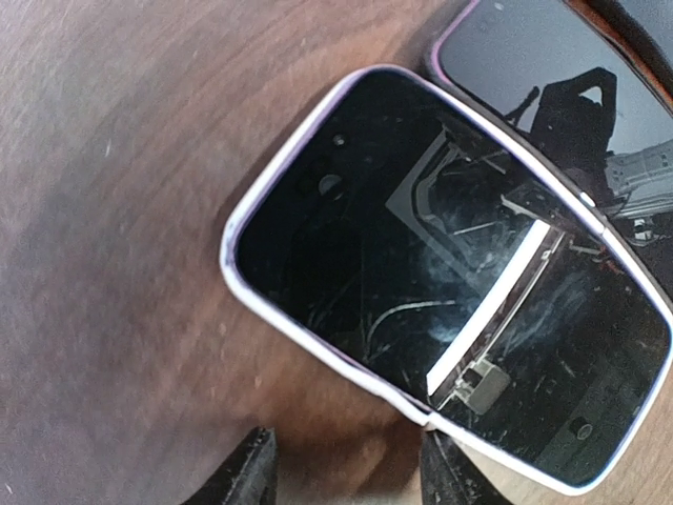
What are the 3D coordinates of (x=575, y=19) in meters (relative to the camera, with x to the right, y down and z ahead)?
(0.097, -0.102, 0.102)

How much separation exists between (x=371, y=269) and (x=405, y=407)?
1.55 inches

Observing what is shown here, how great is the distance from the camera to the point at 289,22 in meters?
0.099

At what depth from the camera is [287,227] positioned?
0.093 metres

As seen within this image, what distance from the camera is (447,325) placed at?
9.1 cm

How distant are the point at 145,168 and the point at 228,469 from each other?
0.291ft

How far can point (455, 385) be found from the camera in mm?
90

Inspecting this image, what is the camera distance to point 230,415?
3.74 inches

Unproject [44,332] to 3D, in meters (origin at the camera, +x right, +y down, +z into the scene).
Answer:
(-0.106, 0.025, 0.092)

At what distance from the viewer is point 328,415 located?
9.6 centimetres

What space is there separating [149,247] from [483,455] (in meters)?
0.124

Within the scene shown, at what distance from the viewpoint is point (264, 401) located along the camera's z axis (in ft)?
0.314

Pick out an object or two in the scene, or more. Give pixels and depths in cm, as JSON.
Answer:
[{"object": "white-rimmed black phone", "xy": [442, 284], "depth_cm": 9.1}]

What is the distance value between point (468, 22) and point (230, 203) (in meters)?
0.100

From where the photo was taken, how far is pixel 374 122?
0.306ft
